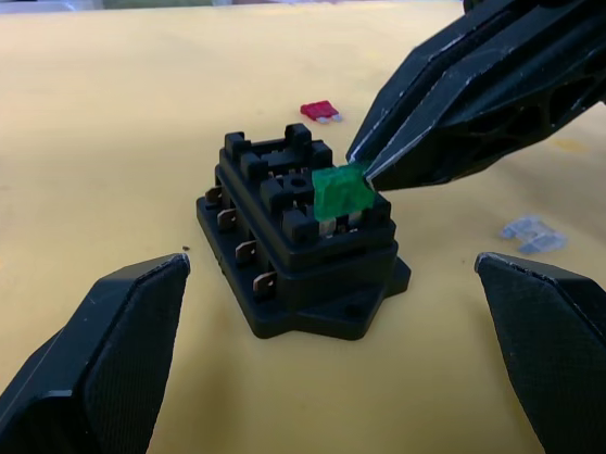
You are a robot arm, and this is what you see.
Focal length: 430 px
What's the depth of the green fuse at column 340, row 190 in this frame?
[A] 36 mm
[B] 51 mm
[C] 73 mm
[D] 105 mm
[D]
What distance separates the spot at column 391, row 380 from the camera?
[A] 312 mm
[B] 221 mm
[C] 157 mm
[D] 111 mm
[D]
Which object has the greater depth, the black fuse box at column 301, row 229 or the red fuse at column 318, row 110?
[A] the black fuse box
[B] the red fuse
[B]
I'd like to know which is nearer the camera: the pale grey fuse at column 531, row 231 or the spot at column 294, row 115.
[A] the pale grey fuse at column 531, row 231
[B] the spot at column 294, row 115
[A]
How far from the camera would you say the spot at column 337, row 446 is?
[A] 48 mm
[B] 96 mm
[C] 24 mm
[B]
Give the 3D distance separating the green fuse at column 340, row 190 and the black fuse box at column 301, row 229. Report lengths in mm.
14 mm
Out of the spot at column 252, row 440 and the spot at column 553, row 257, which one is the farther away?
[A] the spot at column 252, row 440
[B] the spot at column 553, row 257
[B]
